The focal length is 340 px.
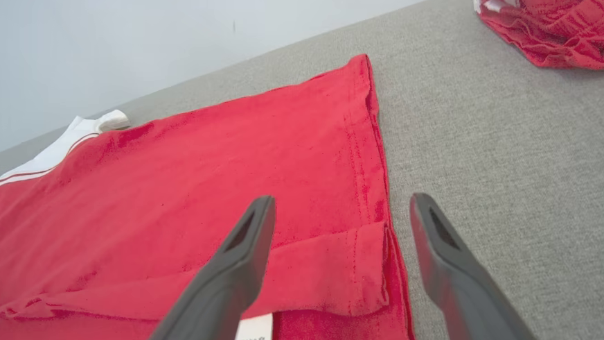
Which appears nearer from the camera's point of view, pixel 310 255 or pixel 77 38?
pixel 310 255

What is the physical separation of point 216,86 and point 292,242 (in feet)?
0.861

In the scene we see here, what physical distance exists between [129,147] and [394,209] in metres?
0.259

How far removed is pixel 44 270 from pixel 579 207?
330 millimetres

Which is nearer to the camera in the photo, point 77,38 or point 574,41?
point 574,41

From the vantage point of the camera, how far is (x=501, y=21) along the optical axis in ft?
0.852

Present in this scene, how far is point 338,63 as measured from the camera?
1.062 ft

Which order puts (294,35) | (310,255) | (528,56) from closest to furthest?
(310,255) → (528,56) → (294,35)

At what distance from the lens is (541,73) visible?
210 mm

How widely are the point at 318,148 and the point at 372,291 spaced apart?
118 mm

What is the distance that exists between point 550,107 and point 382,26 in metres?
0.221

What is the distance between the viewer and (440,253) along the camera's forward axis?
80mm

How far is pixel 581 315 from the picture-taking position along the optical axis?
0.112 meters

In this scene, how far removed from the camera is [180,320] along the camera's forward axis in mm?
71

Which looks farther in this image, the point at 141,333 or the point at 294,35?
the point at 294,35

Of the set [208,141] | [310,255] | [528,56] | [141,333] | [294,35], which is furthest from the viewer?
[294,35]

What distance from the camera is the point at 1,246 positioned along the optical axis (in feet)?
0.976

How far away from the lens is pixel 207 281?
0.266 ft

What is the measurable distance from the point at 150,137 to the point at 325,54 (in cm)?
18.2

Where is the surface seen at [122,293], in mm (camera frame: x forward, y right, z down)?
(198, -98, 68)

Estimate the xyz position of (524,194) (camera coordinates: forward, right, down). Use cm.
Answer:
(15.5, 11.1, 1.2)

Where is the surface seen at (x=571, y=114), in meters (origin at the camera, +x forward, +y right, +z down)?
(0.177, 0.155, -0.033)

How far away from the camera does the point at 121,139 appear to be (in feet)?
1.115
